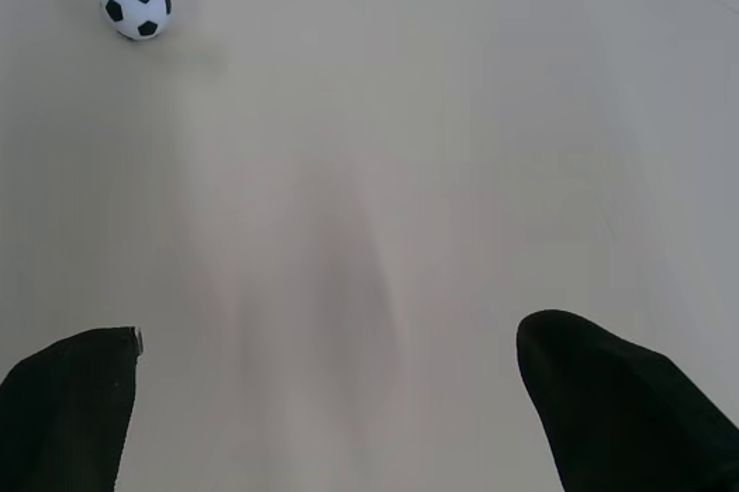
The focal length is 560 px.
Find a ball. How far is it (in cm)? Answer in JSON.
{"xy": [135, 4], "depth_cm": 16.7}
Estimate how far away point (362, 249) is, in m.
0.181
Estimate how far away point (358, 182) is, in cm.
19.0
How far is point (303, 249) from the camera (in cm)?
17.7
